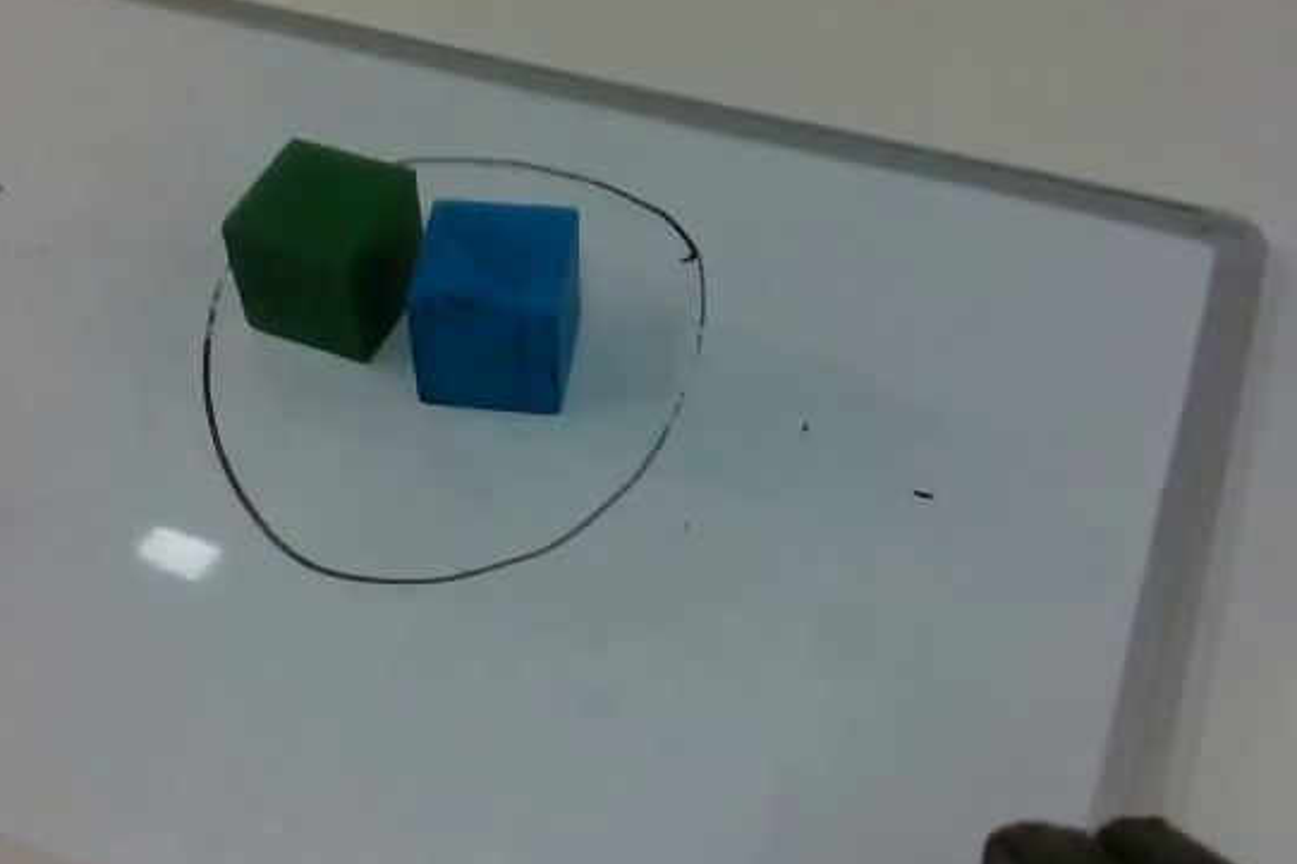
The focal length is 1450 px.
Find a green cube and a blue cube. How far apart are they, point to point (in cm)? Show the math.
Green cube: at (321, 238), depth ≈ 47.0 cm
Blue cube: at (496, 271), depth ≈ 45.3 cm
Gap in the image plane ≈ 5.8 cm
Depth gap = 47.0 - 45.3 = 1.7 cm
Straight-line distance = sqrt(gap in the image plane^2 + depth gap^2) = sqrt(5.8^2 + 1.7^2) = 6.0 cm
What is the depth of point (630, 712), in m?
0.413
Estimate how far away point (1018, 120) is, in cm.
57.3
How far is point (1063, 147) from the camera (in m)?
0.562
